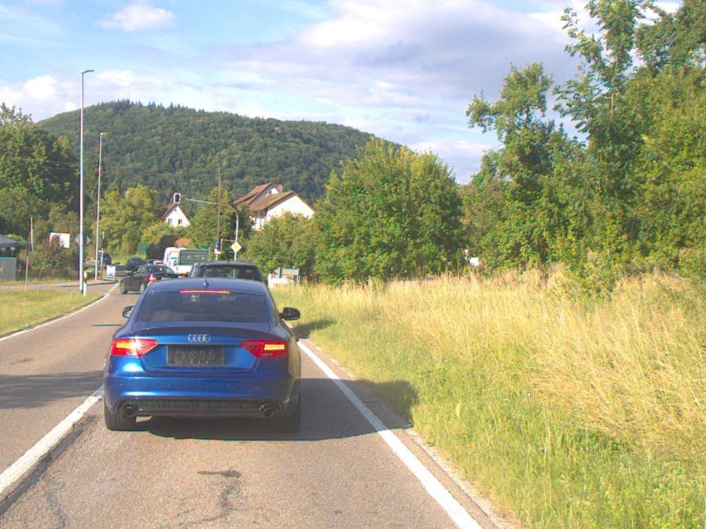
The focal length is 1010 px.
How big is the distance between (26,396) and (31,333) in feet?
35.0

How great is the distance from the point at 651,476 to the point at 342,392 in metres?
6.16

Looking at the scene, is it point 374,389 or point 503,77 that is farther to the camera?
point 503,77

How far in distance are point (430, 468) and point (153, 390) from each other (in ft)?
7.75

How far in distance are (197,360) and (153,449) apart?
817 millimetres

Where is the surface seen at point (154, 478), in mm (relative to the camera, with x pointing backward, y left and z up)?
(-7340, 1455, -1501)

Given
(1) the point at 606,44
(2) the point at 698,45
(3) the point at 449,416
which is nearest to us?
(3) the point at 449,416

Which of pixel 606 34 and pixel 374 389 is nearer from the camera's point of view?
pixel 374 389

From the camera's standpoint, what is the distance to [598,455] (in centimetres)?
754

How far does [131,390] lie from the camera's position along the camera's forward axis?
8.37 meters

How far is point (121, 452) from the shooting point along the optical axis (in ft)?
27.4

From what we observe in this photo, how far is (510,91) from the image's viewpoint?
38.6 meters

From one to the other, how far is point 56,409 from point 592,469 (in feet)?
19.4

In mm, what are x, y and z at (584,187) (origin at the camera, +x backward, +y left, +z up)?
(-20688, -4629, 1466)

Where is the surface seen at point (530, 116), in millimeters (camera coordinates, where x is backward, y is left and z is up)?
(-37549, -6434, 5144)

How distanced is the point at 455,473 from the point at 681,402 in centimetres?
218

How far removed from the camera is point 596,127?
2110cm

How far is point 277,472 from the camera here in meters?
7.84

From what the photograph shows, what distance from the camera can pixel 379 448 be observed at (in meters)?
8.70

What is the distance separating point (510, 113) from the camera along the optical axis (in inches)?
1475

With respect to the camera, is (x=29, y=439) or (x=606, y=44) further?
(x=606, y=44)

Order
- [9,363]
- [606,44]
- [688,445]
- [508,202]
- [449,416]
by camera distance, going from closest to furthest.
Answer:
[688,445] → [449,416] → [9,363] → [606,44] → [508,202]

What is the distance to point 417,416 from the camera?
33.7ft
